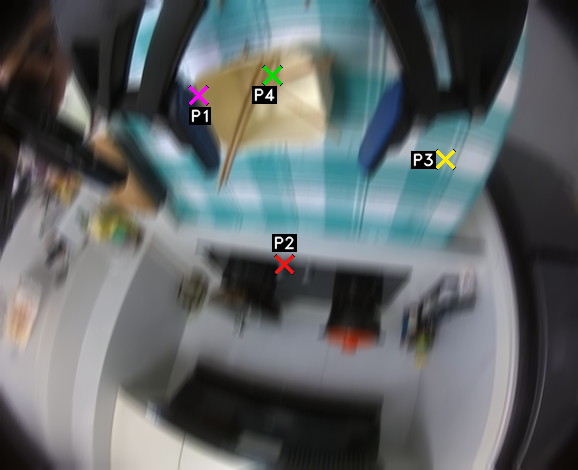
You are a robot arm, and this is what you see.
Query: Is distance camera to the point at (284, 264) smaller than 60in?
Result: Yes
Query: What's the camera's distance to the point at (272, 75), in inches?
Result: Around 11.9in.
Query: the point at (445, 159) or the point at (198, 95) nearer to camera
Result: Pretty sure it's the point at (198, 95).
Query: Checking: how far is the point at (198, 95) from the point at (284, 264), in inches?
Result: Somewhere around 22.7in.
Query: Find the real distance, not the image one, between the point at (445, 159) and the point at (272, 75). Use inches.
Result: Somewhere around 14.0in.
